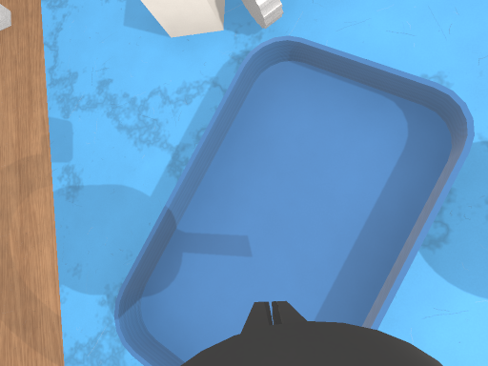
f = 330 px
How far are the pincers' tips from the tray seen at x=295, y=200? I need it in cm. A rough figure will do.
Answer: 9
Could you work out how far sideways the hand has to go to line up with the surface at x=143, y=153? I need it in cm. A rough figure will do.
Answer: left: 8
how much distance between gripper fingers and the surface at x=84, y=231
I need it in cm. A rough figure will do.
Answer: 18
